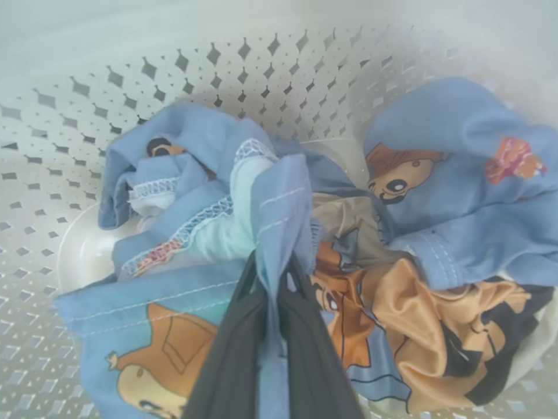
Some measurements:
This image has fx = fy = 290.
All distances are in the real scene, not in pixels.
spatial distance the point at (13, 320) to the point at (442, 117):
8.3 inches
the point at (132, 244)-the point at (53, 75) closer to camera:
The point at (53, 75)
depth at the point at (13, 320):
5.0 inches
